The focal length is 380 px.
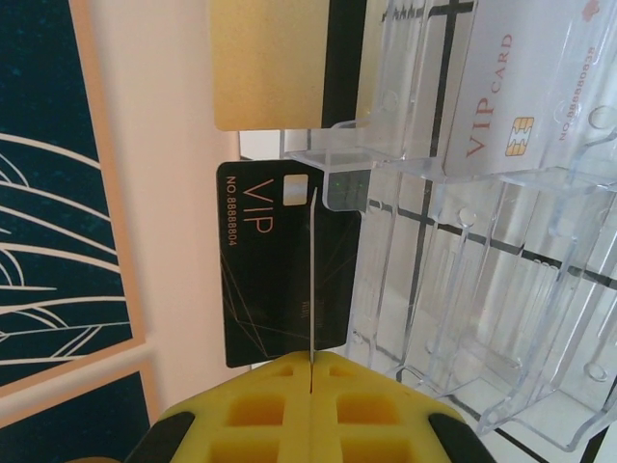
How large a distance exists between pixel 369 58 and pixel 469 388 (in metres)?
0.178

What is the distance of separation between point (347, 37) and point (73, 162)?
267 millimetres

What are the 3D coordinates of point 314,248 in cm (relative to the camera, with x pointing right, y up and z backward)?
(0.3, -0.5, -13.6)

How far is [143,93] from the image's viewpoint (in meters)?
0.310

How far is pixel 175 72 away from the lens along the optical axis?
320mm

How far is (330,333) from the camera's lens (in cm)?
15.9

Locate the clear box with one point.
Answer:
(463, 319)

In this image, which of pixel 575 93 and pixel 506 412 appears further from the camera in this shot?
pixel 506 412

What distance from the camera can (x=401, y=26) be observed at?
18.9 cm

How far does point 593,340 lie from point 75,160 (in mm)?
346

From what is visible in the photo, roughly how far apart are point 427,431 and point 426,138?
161 mm

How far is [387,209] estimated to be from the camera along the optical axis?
22.4 cm

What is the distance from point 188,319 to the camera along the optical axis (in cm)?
41.0

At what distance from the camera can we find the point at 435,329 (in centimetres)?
21.6

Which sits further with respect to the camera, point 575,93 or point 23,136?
point 23,136

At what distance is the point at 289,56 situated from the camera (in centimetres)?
11.1

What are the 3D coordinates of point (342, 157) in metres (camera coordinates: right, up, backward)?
(0.012, 0.025, -0.124)

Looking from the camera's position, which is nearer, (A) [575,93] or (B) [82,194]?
(A) [575,93]
